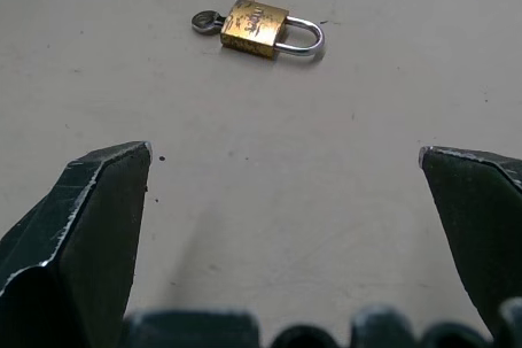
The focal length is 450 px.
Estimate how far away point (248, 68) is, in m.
0.185
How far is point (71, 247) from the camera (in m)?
0.061
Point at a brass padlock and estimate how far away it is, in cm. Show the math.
Location: (254, 26)
Opposite edges: (200, 12), (322, 46)
Apparent span = sqrt((322 - 200)**2 + (46 - 12)**2) = 127 px
Actual span ~ 5.7 cm
Depth = focal length * actual span / apparent span = 450 * 5.7 / 127 = 20.2 cm
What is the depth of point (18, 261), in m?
0.058
